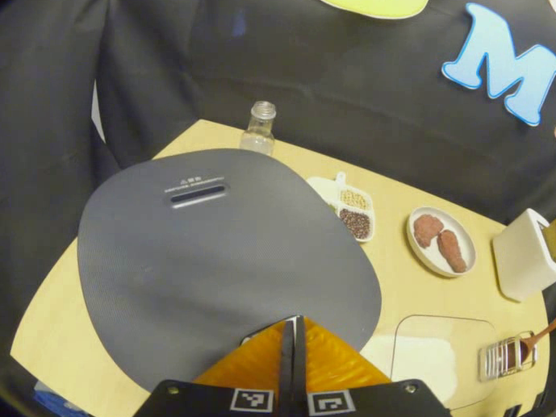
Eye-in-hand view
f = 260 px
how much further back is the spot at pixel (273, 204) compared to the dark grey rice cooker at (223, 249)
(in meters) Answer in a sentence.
It's 0.036 metres farther away.
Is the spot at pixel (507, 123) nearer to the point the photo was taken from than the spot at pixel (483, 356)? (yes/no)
No
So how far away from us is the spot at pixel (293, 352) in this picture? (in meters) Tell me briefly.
Estimated at 0.105 metres.
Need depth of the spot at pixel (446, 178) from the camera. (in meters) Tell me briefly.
About 0.679 metres from the camera.
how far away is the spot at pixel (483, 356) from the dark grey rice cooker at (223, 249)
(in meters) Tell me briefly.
Estimated: 0.535 metres.
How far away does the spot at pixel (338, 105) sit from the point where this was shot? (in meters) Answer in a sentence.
I'd say 0.604 metres.
